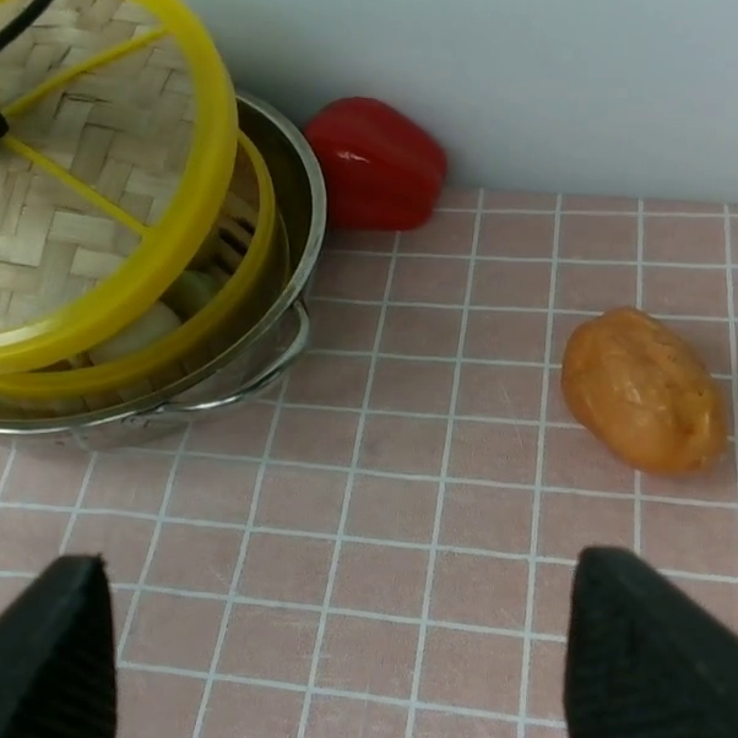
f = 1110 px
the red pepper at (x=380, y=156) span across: 2.9 inches
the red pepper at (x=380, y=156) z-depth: 25.7 inches
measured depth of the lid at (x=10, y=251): 20.7 inches
